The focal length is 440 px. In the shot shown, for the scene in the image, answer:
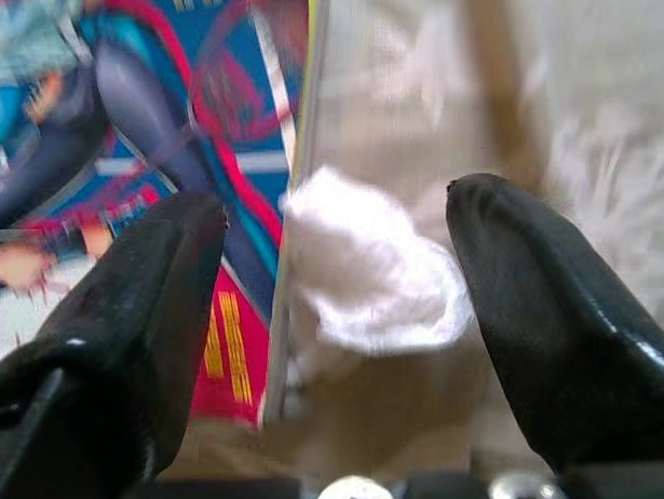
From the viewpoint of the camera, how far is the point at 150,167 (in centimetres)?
14.1

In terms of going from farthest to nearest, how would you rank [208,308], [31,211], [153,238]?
1. [31,211]
2. [208,308]
3. [153,238]

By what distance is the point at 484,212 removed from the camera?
0.082m

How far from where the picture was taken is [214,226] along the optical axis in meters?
0.092

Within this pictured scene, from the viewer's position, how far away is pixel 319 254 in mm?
124

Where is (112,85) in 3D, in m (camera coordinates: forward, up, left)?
(0.150, 0.056, 0.076)

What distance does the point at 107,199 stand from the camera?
0.144 m

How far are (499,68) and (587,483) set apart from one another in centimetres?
11.8

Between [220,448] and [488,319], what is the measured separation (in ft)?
0.353

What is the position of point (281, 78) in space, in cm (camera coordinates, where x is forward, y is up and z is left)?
(13.1, 5.2, 1.6)

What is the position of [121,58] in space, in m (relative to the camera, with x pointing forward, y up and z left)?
(0.150, 0.066, 0.073)

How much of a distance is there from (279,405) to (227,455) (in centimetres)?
4.0

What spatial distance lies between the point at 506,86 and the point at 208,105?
0.301 feet

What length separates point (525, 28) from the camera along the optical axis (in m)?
0.130

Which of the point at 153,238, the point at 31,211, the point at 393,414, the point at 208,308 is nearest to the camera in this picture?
the point at 153,238

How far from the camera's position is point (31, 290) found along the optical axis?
146mm

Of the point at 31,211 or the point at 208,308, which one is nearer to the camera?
the point at 208,308

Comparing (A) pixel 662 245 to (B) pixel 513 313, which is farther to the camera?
(A) pixel 662 245

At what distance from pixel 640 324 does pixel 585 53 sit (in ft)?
0.333

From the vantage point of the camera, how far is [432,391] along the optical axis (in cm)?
12.0

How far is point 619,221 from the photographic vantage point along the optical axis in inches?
4.48

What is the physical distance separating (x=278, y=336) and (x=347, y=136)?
0.066 metres

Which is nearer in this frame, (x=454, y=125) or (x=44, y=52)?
(x=454, y=125)
